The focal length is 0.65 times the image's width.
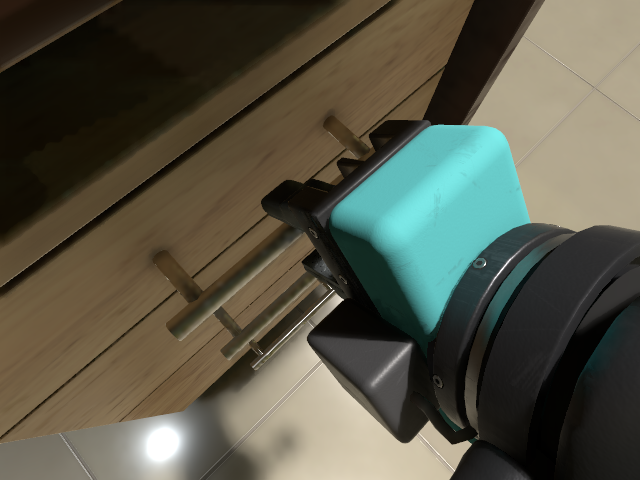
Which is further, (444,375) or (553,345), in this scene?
(444,375)

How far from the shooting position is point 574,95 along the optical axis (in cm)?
91.8

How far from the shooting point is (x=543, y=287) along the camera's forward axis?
88 millimetres

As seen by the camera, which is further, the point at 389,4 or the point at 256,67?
the point at 389,4

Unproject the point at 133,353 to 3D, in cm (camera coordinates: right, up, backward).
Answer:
(-13.6, -8.3, -30.7)

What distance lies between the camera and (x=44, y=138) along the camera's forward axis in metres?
0.15

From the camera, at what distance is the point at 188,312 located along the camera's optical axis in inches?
8.38

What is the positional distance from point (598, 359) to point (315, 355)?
26.25 inches

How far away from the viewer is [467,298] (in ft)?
0.34

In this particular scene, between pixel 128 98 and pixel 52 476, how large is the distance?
2.345 feet

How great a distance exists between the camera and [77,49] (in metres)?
0.17

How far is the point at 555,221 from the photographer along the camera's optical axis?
0.81 meters

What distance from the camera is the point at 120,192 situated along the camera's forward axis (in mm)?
167

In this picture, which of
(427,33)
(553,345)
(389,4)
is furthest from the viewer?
(427,33)

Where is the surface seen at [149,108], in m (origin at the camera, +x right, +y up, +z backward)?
(-0.066, 0.051, -0.161)

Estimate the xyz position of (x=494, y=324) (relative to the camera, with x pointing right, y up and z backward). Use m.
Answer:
(0.040, -0.019, -0.095)

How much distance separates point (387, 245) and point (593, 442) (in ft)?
0.17

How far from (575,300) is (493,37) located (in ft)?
1.04

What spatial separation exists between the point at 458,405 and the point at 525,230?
0.05 meters

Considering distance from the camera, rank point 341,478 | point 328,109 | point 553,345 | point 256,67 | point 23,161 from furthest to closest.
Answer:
point 341,478
point 328,109
point 256,67
point 23,161
point 553,345

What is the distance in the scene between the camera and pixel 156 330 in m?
0.31

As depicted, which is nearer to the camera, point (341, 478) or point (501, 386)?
point (501, 386)

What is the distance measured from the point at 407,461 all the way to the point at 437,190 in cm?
68.1
